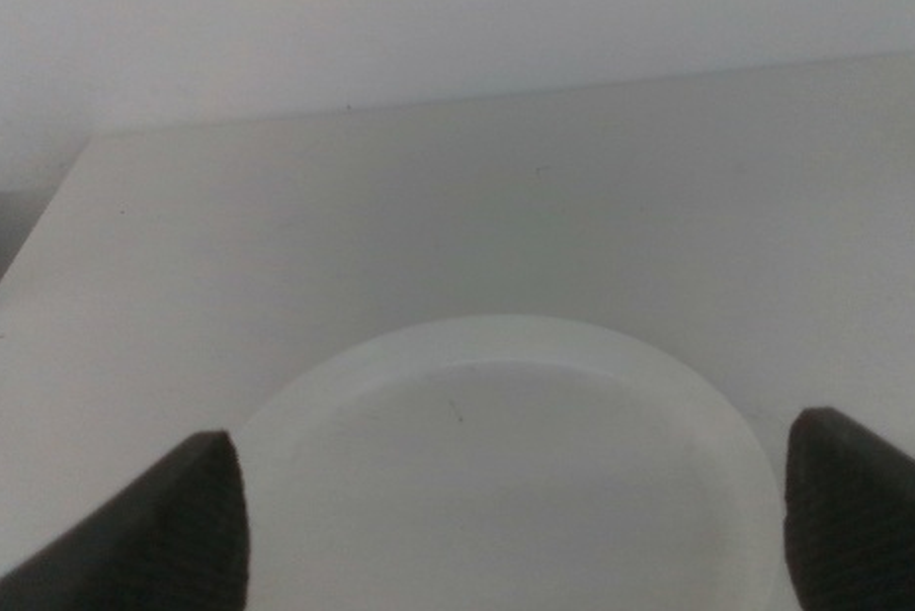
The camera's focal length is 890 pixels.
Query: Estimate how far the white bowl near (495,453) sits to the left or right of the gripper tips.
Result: left by 0.3 centimetres
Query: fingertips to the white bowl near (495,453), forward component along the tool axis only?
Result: 17.6 centimetres
